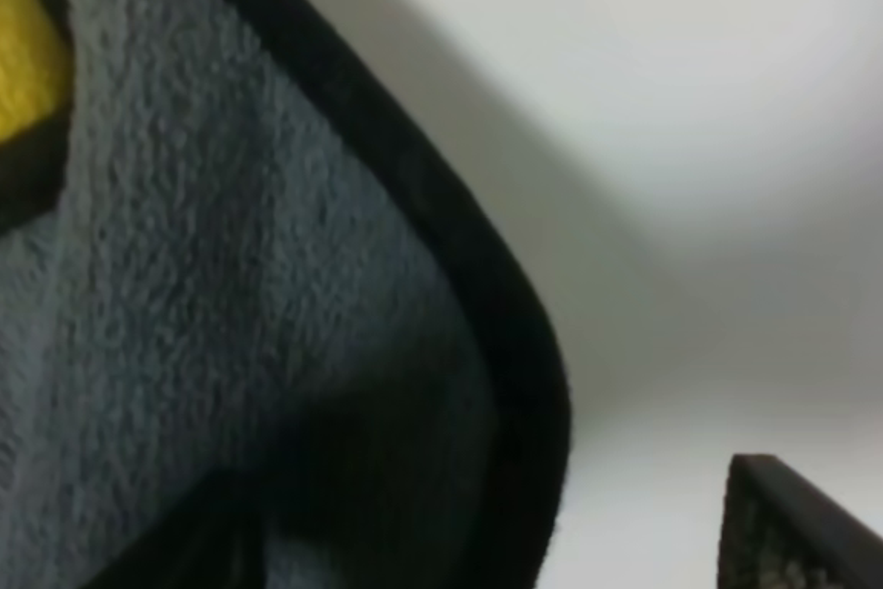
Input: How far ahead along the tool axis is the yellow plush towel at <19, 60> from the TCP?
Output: 1.8 cm.
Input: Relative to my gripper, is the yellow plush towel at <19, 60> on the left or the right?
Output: Left.
